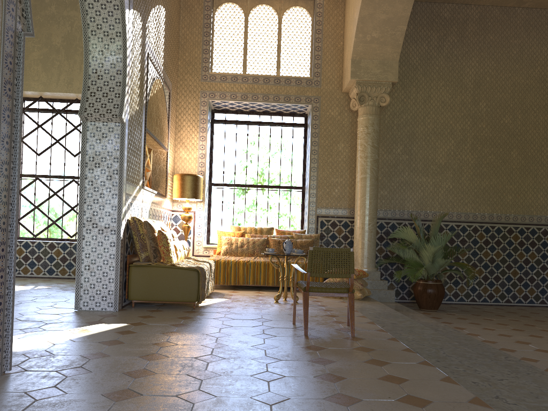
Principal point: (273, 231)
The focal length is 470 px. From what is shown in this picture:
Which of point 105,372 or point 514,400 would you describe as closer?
point 514,400

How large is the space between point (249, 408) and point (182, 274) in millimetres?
4796

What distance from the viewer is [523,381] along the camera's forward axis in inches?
182

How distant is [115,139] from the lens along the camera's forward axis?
7791 millimetres

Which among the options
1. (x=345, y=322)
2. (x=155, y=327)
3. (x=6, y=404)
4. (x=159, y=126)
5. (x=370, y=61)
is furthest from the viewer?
(x=370, y=61)

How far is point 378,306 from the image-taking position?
948 cm

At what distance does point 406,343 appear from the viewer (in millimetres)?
6162

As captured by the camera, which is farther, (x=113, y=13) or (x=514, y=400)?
(x=113, y=13)

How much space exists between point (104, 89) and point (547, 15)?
1239 centimetres

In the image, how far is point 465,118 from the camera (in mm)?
13146

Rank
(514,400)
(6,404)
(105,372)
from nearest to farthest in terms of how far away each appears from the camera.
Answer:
1. (6,404)
2. (514,400)
3. (105,372)

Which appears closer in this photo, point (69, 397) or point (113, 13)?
point (69, 397)

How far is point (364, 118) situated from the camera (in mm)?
12152

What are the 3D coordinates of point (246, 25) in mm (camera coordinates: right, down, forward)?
(-750, -5721, 13158)

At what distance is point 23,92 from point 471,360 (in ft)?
42.0

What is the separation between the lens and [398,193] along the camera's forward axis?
1305 centimetres

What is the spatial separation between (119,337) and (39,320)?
170 cm

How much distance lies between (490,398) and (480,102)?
36.5ft

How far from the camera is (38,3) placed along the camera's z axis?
12.7 m

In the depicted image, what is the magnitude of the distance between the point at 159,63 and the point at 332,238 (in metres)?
6.20

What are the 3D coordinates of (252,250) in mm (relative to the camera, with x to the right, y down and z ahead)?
(-538, 477, 12057)

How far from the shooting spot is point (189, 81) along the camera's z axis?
505 inches

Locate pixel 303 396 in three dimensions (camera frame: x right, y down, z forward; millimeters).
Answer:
(243, 1371, 3941)
